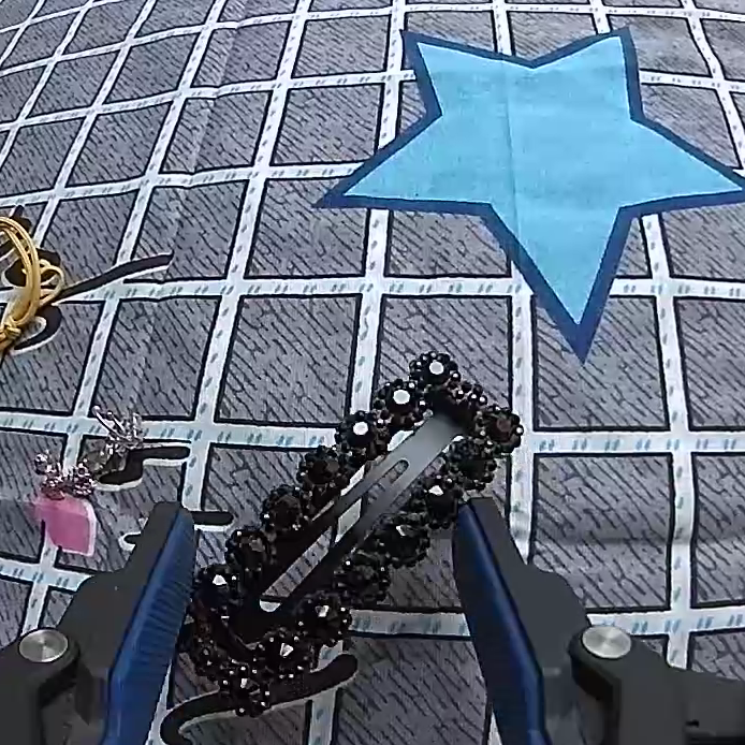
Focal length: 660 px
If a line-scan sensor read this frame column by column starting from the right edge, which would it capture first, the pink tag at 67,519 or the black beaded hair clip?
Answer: the black beaded hair clip
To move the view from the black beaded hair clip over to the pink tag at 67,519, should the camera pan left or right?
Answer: left
